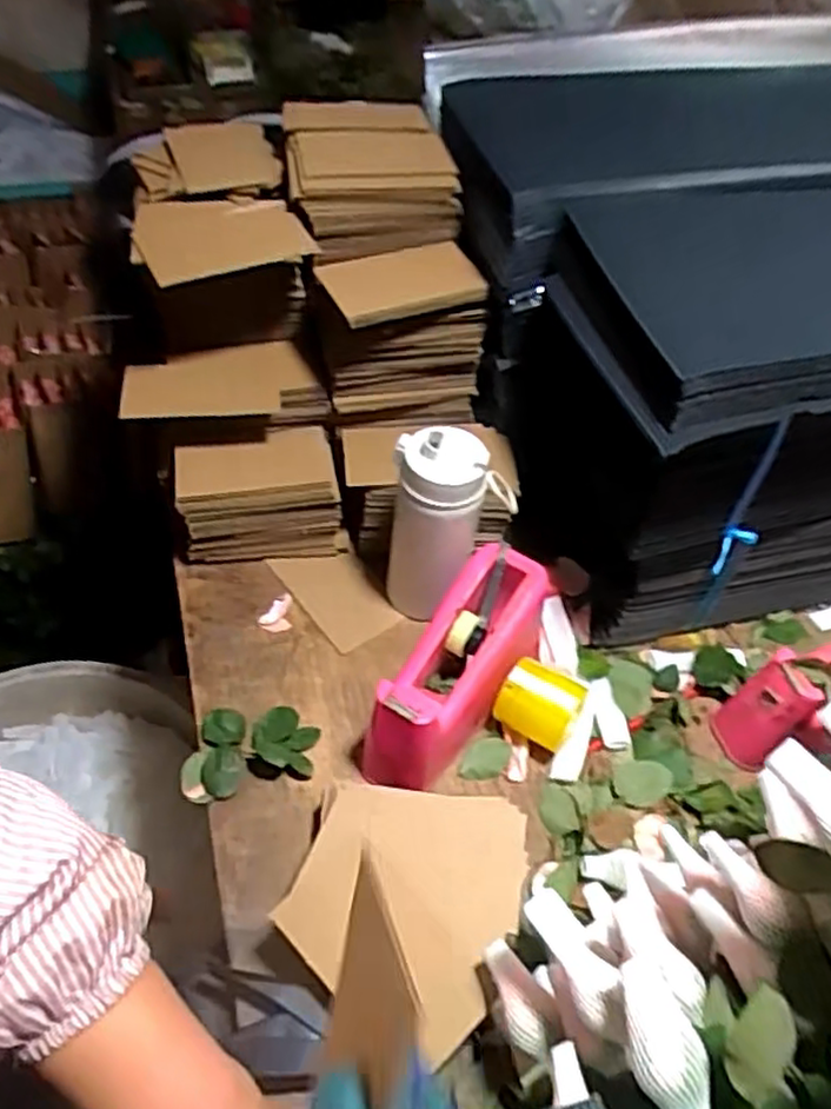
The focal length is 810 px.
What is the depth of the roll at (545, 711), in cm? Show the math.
Edge pixels: (501, 685), (574, 723)
Physical size: about 6.7 cm
Size in pixels = sqrt((574 - 501)^2 + (723 - 685)^2) = 82 px
Depth = focal length * physical size / size in pixels = 810 * 6.7 / 82 = 66.2 cm
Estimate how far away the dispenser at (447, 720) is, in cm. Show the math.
Edge pixels: (533, 561), (374, 784)
Physical size: about 22.4 cm
Size in pixels = sqrt((533 - 374)^2 + (784 - 561)^2) = 274 px
Depth = focal length * physical size / size in pixels = 810 * 22.4 / 274 = 66.2 cm
